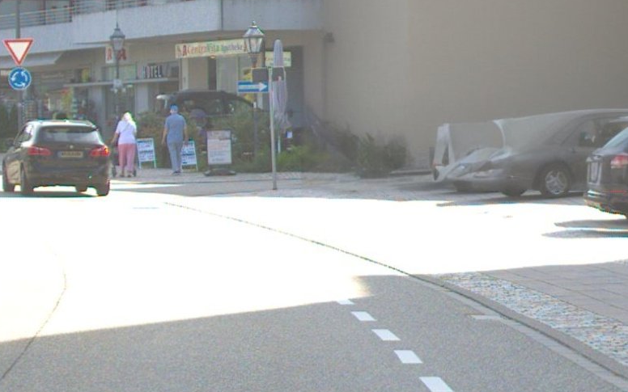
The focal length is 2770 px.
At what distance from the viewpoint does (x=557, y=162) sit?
4915 cm

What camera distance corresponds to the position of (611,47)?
76.2 metres

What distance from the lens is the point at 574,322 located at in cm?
2196

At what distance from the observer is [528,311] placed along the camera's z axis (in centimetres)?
2385

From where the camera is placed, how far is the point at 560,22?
7790 cm
